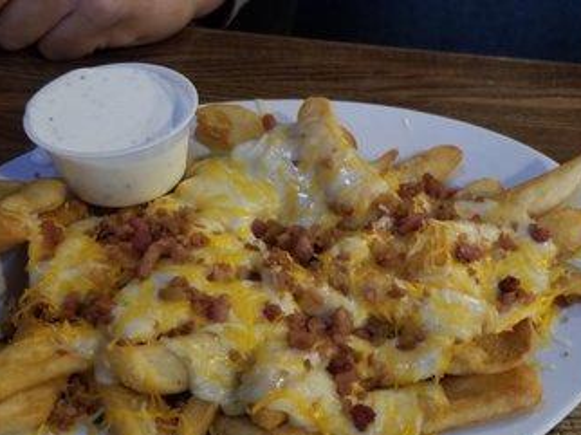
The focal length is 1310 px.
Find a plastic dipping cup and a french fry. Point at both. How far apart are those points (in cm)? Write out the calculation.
Plastic dipping cup: pixel (116, 130), depth: about 54.0 cm
French fry: pixel (0, 217), depth: about 51.0 cm
Gap across the image: about 5.4 cm
Depth gap = 54.0 - 51.0 = 3.0 cm
Distance = sqrt(gap across the image^2 + depth gap^2) = sqrt(5.4^2 + 3.0^2) = 6.2 cm
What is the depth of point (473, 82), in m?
0.701
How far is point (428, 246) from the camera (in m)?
0.508
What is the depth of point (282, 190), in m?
0.546
